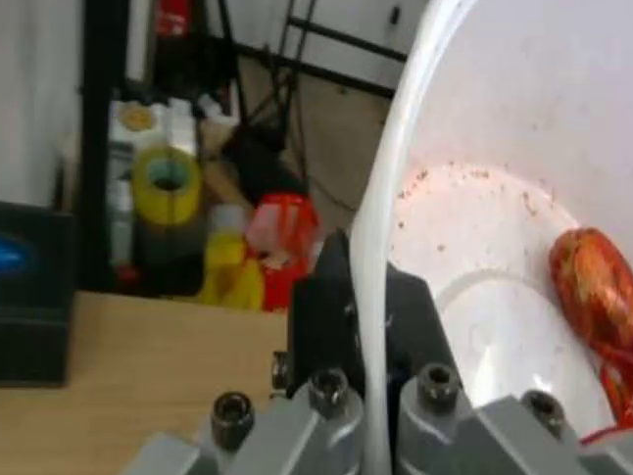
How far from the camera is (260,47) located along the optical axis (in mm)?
2853

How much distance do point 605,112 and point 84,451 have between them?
50.6cm

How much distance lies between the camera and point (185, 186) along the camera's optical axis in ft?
2.94

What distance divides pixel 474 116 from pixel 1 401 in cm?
51.6

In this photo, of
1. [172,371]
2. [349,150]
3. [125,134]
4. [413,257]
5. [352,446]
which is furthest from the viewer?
[349,150]

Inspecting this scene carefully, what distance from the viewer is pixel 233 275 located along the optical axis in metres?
1.37

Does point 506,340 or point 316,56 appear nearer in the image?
point 506,340

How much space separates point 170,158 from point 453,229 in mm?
814

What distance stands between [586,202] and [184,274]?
827 millimetres

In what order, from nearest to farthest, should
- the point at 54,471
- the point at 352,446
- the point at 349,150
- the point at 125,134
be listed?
the point at 352,446
the point at 54,471
the point at 125,134
the point at 349,150

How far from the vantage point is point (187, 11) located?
2287mm

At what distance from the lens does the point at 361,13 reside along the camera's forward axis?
9.519ft

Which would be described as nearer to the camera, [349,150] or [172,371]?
[172,371]

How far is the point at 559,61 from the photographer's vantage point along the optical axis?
192 mm

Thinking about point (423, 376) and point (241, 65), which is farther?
point (241, 65)

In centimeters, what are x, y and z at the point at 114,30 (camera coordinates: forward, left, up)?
(55.3, 23.4, 17.9)

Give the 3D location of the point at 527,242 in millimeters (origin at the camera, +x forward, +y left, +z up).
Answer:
(214, -94, -2)

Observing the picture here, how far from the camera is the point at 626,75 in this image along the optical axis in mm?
196

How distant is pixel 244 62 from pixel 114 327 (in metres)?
2.34

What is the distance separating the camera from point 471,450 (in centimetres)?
8.5

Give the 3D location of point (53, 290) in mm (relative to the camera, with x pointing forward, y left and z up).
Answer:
(476, 268, -40)

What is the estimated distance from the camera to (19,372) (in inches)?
18.86

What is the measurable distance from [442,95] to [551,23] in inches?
1.75
